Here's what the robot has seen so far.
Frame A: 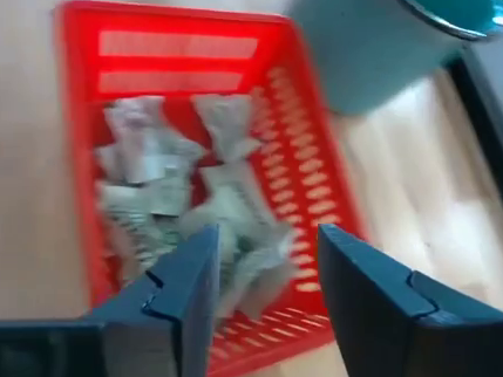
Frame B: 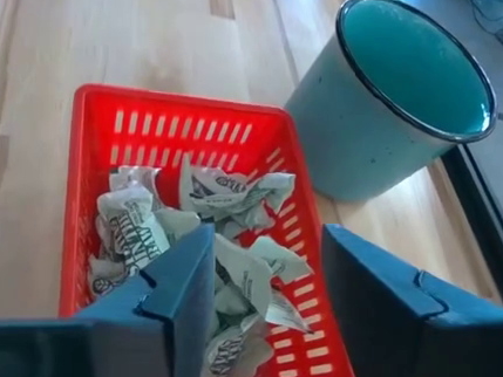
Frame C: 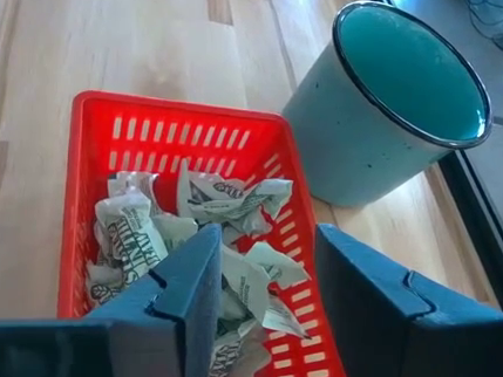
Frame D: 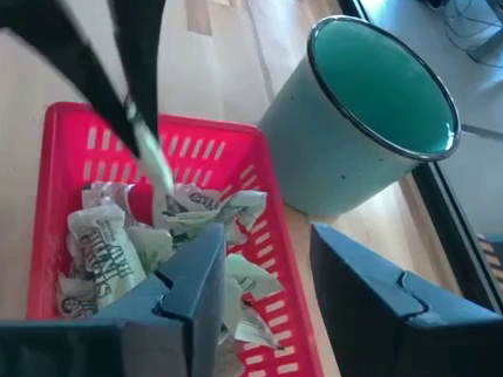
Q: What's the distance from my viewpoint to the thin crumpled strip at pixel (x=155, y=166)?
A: I'd estimate 164 mm.
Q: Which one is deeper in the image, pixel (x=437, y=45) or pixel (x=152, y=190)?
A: It would be pixel (x=437, y=45).
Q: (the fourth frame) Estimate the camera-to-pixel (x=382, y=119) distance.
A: About 266 mm from the camera.
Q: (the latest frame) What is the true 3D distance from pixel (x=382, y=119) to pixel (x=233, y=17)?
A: Close to 186 mm.
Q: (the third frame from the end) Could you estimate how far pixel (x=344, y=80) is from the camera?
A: 204 mm or so.
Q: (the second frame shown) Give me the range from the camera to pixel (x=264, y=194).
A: The camera is 187 mm from pixel (x=264, y=194).
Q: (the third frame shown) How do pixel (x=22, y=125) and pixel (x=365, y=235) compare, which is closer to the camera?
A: Pretty sure it's pixel (x=22, y=125).
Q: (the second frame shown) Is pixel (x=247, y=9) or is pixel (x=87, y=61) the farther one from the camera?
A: Pixel (x=247, y=9), it's more distant.
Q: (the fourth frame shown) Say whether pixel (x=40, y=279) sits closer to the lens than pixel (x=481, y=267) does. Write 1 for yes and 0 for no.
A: 1
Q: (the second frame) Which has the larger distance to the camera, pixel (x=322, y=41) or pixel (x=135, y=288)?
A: Pixel (x=322, y=41) is further.
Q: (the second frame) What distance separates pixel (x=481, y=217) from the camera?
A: Pixel (x=481, y=217) sits about 313 mm away.
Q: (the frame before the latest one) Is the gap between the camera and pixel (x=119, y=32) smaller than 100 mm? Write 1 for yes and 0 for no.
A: 0
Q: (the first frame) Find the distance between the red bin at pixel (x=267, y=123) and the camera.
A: Looks like 213 mm.
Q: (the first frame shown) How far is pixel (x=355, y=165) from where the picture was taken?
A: It's 254 mm away.
